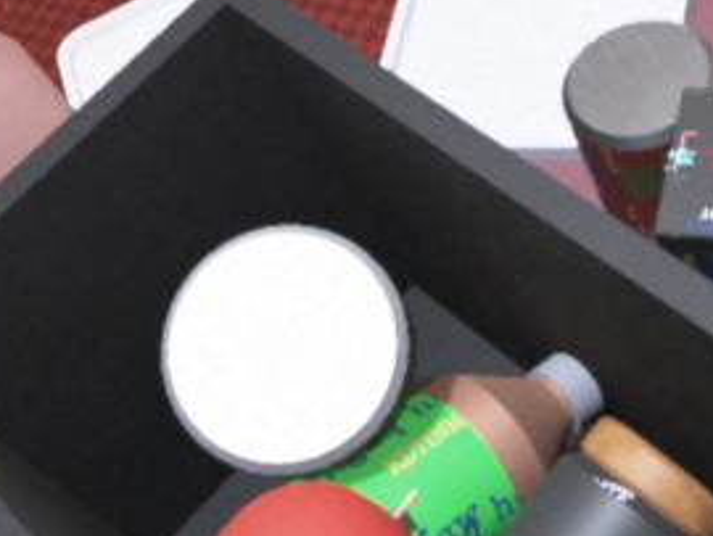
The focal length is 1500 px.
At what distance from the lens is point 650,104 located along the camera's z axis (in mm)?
588

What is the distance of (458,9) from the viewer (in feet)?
2.66

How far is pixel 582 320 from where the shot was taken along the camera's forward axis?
52.5 centimetres

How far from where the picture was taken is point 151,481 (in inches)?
26.70

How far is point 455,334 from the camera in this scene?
2.326 feet

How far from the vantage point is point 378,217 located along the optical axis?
0.66 meters

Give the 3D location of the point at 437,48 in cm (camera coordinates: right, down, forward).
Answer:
(4.3, -11.8, 80.3)

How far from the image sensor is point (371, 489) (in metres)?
0.53

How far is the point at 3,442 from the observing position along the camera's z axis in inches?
23.82

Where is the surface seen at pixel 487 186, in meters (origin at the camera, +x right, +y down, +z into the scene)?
(0.042, -0.026, 0.480)

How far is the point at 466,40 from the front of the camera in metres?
0.80
